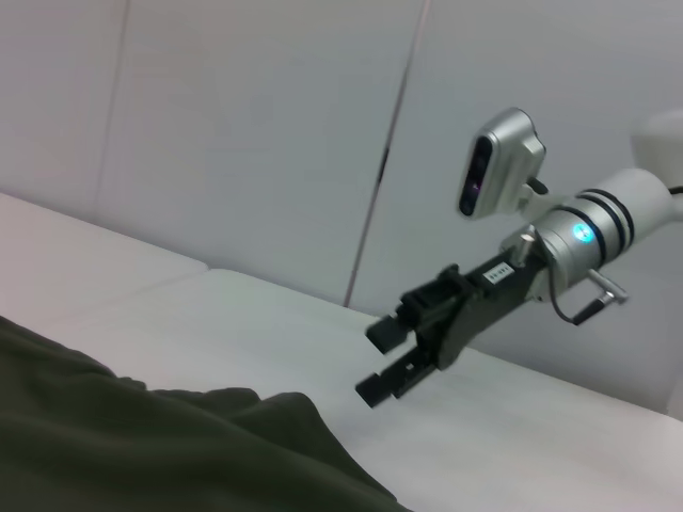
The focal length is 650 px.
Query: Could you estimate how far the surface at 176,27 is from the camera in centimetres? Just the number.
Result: 81.9
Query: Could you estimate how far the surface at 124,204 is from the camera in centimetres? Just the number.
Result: 89.2
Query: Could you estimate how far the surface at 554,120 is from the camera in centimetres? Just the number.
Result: 70.8
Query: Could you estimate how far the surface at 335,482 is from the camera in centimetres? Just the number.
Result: 37.9
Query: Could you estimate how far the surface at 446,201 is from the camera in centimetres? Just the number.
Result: 75.9
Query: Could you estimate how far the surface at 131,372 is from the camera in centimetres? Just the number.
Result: 50.8
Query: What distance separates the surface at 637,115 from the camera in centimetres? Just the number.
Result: 68.2
